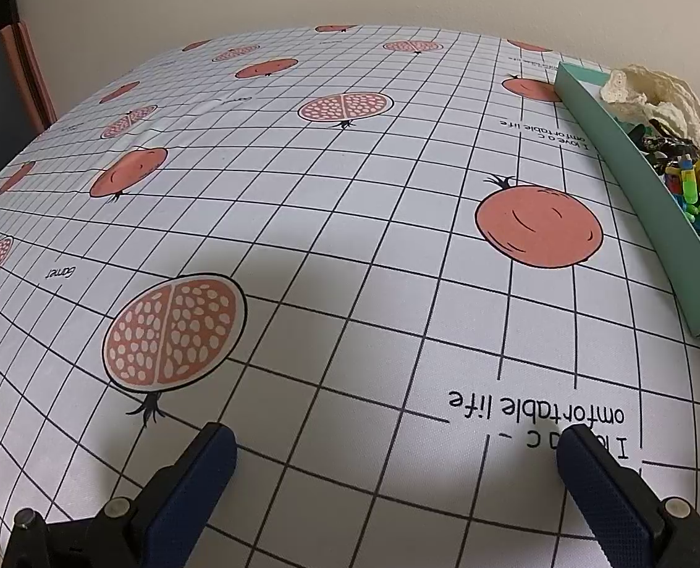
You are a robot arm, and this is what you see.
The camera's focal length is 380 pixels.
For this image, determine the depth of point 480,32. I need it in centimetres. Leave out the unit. 45.4
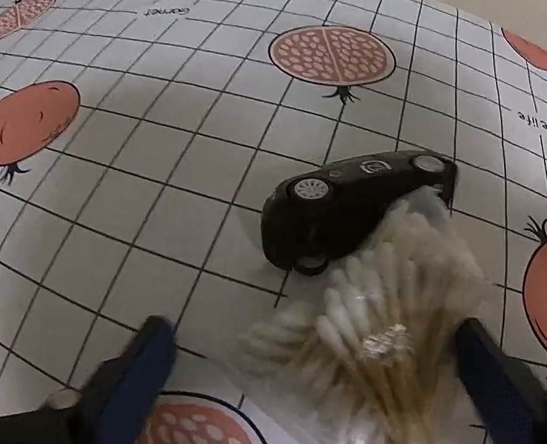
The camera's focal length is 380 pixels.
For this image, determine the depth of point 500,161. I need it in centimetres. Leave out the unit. 16.8
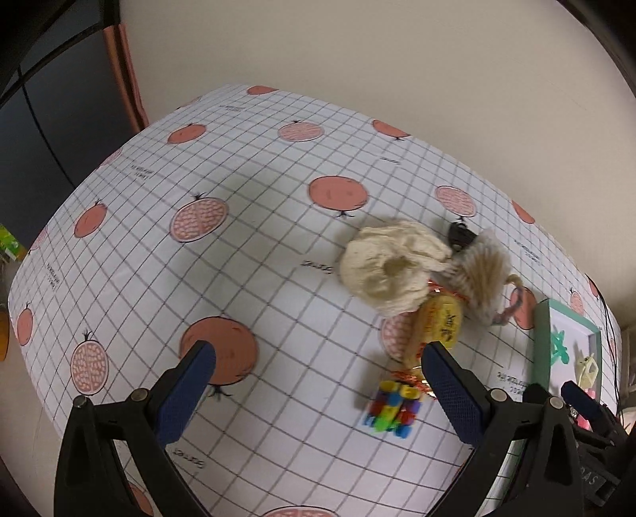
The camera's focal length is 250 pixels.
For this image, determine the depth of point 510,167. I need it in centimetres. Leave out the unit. 31.9
